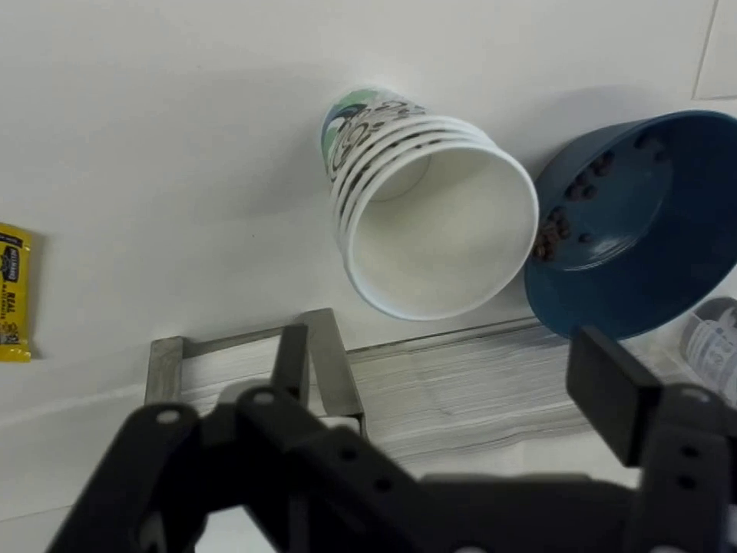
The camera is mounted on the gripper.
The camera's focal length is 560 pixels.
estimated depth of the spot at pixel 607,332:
44.3 cm
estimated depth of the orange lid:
can't see any orange lid
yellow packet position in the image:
8,292
